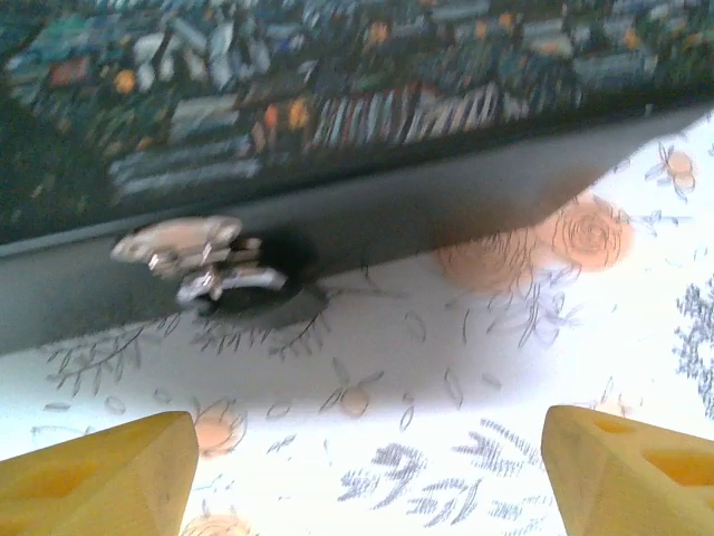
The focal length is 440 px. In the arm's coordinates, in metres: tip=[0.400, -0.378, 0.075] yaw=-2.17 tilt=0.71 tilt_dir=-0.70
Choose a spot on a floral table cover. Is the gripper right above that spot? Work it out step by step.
Floral table cover: pixel (385, 415)
Where the gripper would land: (353, 411)
Gap right in the image ≈ 0.011 m
Gap up in the image ≈ -0.001 m
Image right, in the arm's axes = (cos(yaw), sin(yaw)) = (cos(-2.17), sin(-2.17)) = (-0.564, -0.826)
Image up, in the arm's axes = (-sin(yaw), cos(yaw)) = (0.826, -0.564)
Move = gap right × image right + gap up × image up = 0.011 × (-0.564, -0.826) + (-0.001) × (0.826, -0.564) = (-0.007, -0.009) m
Goal = tip + move = (0.400, -0.378) + (-0.007, -0.009) = (0.393, -0.387) m
Distance to move = √((-0.007)² + (-0.009)²) = 0.011 m
Lined up (within 0.02 m)? 0.011 < 0.02, so yes
